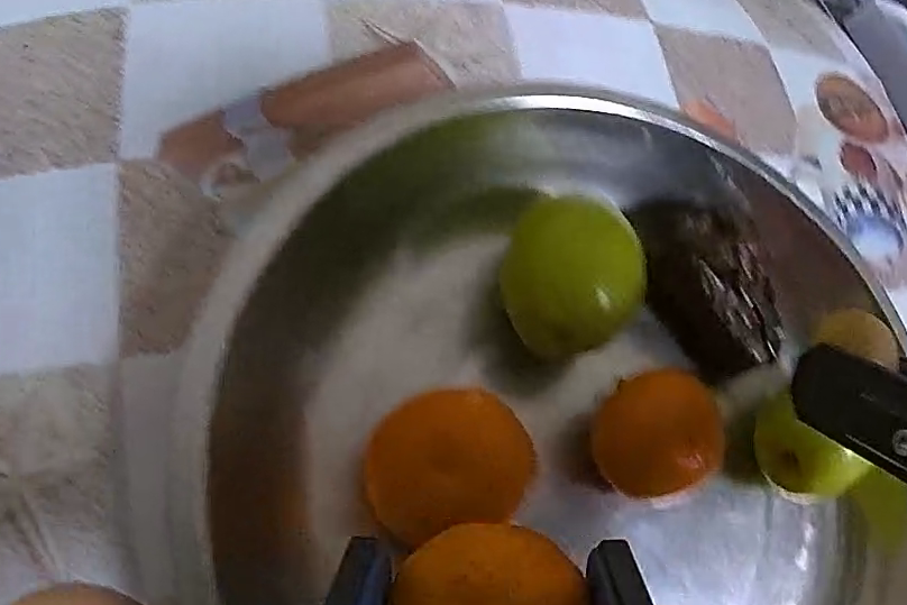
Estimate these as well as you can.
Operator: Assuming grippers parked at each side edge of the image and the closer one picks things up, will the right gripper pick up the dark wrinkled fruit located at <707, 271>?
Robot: yes
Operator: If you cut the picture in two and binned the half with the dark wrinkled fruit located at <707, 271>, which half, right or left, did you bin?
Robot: right
